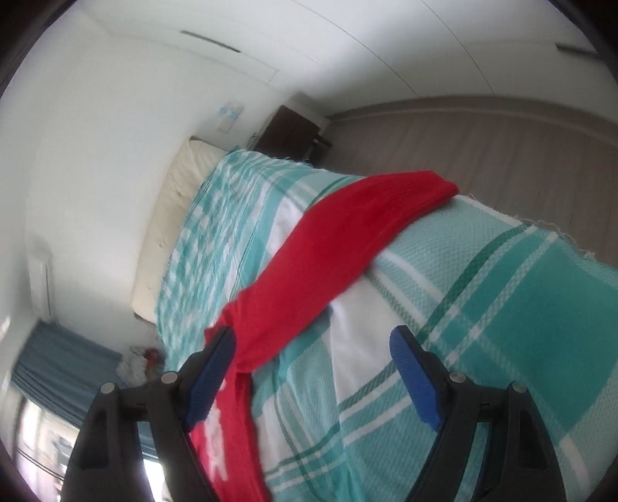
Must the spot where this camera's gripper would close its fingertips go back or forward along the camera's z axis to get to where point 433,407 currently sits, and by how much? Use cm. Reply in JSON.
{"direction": "back", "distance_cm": 6.7}

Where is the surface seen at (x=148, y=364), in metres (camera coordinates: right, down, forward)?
(-1.795, 1.100, 1.992)

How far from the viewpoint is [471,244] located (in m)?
0.113

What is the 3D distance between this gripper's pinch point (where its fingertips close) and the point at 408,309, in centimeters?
5.8

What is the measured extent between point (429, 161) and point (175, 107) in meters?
1.802

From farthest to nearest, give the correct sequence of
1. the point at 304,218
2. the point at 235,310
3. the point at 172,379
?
the point at 235,310 > the point at 304,218 > the point at 172,379

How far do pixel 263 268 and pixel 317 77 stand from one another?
52.98 inches

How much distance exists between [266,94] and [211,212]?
3.584ft

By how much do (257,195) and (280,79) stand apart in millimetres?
1419

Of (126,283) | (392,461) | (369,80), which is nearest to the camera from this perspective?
(392,461)

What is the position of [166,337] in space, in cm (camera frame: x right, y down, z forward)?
(-118.9, 59.6, 161.7)

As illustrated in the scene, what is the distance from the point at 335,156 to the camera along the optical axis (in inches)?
56.89

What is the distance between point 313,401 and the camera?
0.183 meters

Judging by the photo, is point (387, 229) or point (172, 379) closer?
point (172, 379)

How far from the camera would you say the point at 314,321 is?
219 millimetres

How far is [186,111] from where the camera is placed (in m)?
1.368

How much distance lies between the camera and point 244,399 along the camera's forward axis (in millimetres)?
279

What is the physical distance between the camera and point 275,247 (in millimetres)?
310

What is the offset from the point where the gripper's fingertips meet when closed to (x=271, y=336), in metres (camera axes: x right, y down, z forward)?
(-0.048, 0.047, 0.135)

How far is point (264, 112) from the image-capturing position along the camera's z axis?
5.248 feet

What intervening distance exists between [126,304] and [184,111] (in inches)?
73.51

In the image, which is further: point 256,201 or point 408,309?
point 256,201

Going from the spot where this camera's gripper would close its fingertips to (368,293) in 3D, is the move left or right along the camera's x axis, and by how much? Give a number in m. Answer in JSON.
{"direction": "right", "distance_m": 0.039}

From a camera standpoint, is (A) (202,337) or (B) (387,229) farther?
(A) (202,337)

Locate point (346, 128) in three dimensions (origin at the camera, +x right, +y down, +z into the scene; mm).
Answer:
(244, -954, 1464)

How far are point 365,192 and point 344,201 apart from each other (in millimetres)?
22

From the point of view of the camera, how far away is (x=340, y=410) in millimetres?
142
